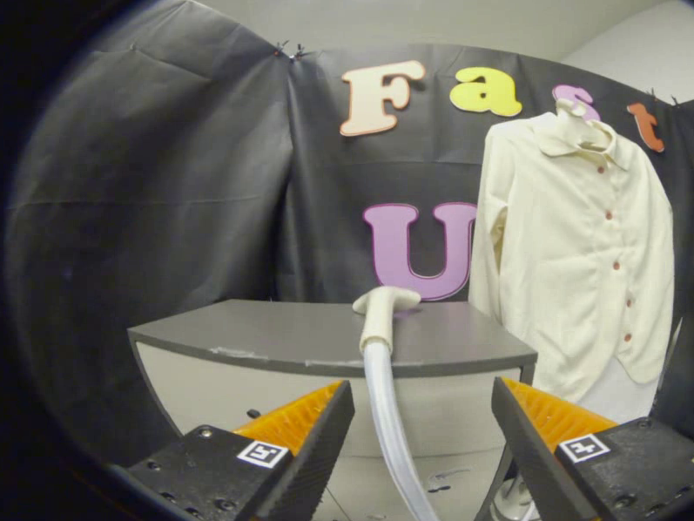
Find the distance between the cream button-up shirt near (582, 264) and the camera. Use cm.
32.0
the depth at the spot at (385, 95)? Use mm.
685
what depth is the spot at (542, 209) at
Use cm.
34.2
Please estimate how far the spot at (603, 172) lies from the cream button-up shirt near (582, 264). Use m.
0.203
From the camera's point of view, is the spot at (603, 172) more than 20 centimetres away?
Yes
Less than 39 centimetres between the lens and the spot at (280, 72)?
No
